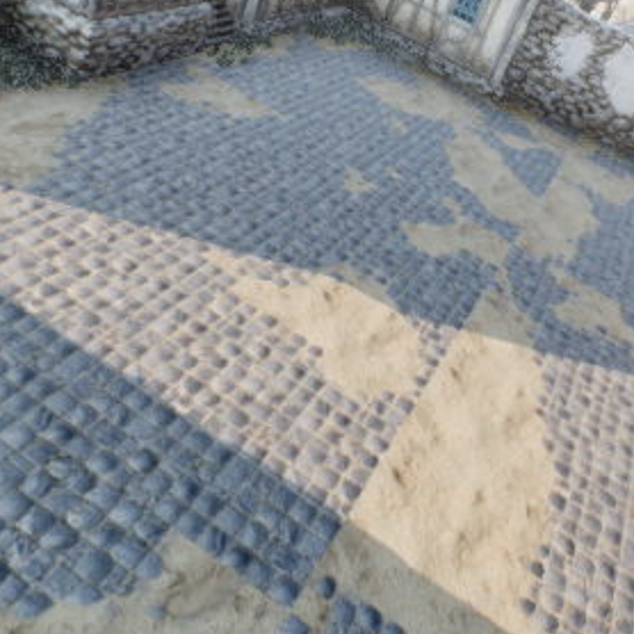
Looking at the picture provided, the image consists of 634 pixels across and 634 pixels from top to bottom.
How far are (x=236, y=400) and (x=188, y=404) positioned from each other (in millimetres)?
515

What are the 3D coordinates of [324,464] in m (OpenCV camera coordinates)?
(0.15, 1.45, 8.11)

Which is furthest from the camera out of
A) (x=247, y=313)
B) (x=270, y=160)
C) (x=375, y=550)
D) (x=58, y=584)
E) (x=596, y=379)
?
(x=270, y=160)

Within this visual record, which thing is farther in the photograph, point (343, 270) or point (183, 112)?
point (183, 112)

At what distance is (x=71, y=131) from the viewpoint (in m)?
11.3

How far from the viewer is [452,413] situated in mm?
9214

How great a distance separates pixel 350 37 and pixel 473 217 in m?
7.91

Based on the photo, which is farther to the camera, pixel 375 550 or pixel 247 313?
pixel 247 313

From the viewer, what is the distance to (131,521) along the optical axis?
278 inches

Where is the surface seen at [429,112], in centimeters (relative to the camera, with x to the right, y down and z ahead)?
(268, -481, 1645)

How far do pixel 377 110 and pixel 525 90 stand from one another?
5.58 metres

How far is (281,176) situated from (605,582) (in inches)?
295

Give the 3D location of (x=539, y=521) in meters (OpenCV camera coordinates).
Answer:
(2.50, 2.18, 8.38)

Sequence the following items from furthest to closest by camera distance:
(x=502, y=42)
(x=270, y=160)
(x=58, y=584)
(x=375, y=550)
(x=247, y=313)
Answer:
(x=502, y=42) → (x=270, y=160) → (x=247, y=313) → (x=375, y=550) → (x=58, y=584)

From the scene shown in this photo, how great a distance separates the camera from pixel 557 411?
9.84 metres

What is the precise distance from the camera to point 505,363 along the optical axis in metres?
10.2

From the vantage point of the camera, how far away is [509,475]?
28.7 feet

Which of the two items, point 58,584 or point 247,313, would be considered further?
point 247,313

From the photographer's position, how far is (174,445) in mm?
7750

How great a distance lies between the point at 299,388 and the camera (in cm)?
878

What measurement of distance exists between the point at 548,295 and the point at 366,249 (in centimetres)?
324

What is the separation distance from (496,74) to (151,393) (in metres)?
14.1

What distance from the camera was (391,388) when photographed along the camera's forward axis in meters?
9.21
